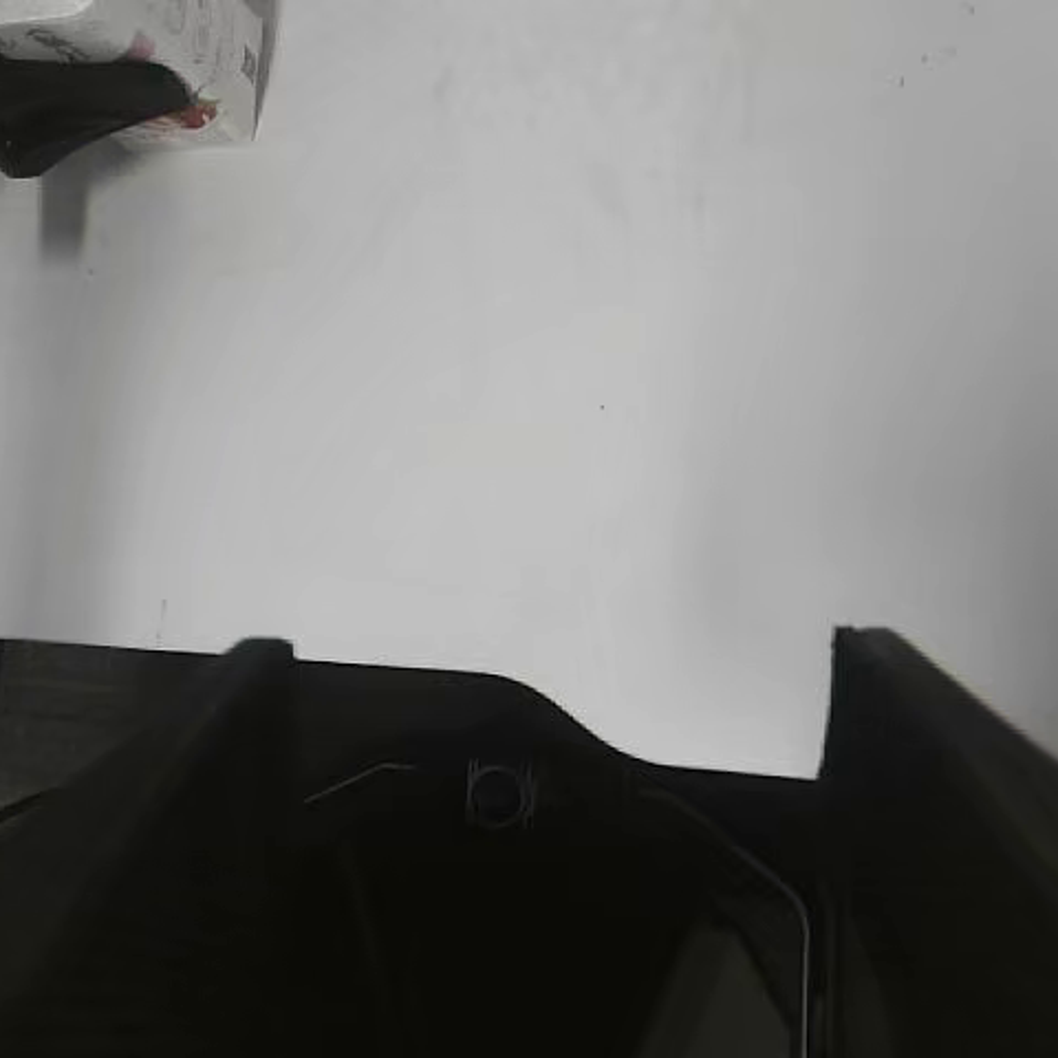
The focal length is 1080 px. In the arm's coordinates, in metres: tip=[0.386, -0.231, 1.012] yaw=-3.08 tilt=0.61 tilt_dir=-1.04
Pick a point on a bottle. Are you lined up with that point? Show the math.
Bottle: at (195, 42)
Where the gripper would land, going straight down: (772, 646)
Gap right in the picture ≈ -0.176 m
Gap up in the picture ≈ 0.198 m
Picture right, in the arm's axes = (cos(yaw), sin(yaw)) = (cos(-3.08), sin(-3.08)) = (-0.998, -0.062)
Picture up, in the arm's axes = (-sin(yaw), cos(yaw)) = (0.062, -0.998)
Move = gap right × picture right + gap up × picture up = -0.176 × (-0.998, -0.062) + 0.198 × (0.062, -0.998) = (0.188, -0.187) m
Goal = tip + move = (0.386, -0.231) + (0.188, -0.187) = (0.574, -0.418) m
Distance to move = √(0.188² + (-0.187)²) = 0.265 m
Lined up (within 0.02 m)? 0.265 ≥ 0.02, so no
